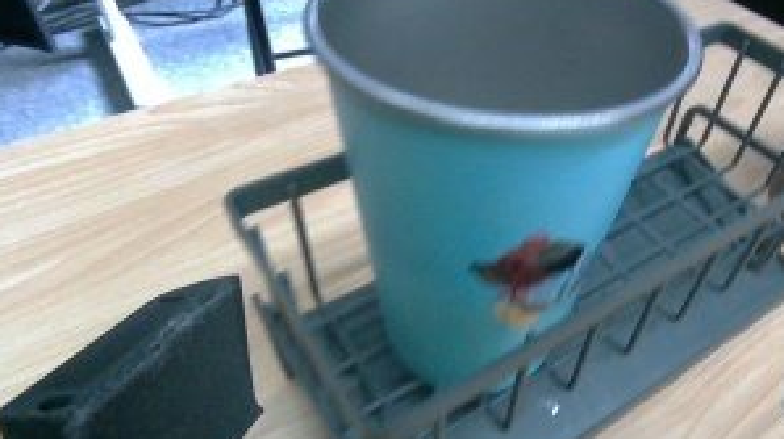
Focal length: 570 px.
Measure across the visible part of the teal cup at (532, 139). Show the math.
True size ≈ 6.9 cm
Edge pixels: (356, 187), (666, 104)
Size in pixels = √((666 - 356)² + (187 - 104)²) = 321 px
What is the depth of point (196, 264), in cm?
28.1
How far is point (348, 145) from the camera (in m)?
0.126
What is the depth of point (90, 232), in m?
0.292
